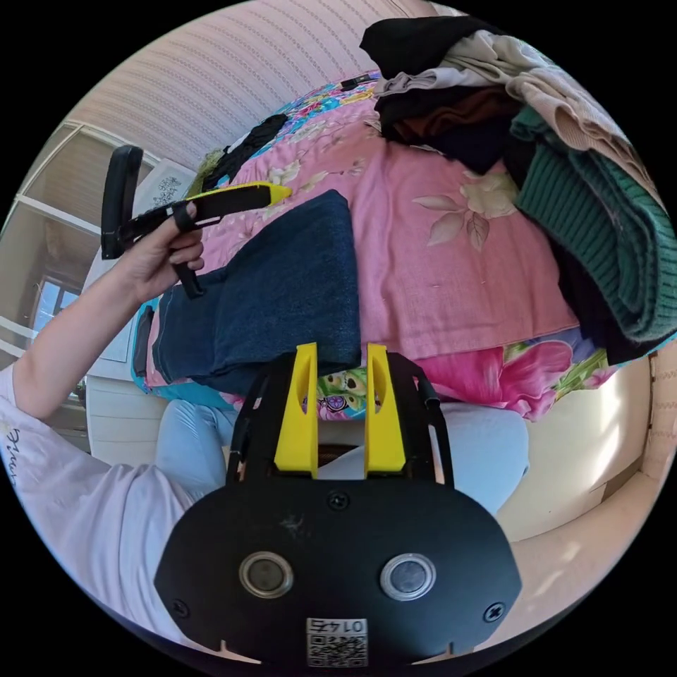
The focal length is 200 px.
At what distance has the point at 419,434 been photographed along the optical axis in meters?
0.07

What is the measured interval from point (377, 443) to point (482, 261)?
206 millimetres

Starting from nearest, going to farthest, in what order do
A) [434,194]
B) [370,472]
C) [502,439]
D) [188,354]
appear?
[370,472], [502,439], [434,194], [188,354]

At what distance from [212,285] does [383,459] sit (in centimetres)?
44.4

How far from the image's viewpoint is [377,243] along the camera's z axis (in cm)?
21.9

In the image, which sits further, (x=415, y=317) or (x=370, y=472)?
(x=415, y=317)

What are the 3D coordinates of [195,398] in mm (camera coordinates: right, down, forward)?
(-429, 154, 479)

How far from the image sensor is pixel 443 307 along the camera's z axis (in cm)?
18.2

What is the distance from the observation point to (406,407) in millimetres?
78

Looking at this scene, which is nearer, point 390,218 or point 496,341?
point 496,341

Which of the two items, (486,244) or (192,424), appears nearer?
(486,244)

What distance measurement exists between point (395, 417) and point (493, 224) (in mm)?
234

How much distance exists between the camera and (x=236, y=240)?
1.311ft

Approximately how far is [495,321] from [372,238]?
0.17 meters

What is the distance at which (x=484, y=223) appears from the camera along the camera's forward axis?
0.526ft

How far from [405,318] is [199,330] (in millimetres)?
402

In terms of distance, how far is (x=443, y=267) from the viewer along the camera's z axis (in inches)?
7.23

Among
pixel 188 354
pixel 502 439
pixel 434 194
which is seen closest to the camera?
pixel 502 439

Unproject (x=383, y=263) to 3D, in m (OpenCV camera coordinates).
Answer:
(0.050, -0.095, 0.213)

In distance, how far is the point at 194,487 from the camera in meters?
0.29

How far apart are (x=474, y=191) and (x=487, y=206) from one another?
0.03 meters

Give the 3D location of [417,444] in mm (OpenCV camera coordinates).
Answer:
(28, 36, 64)

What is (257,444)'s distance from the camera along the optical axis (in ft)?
0.21
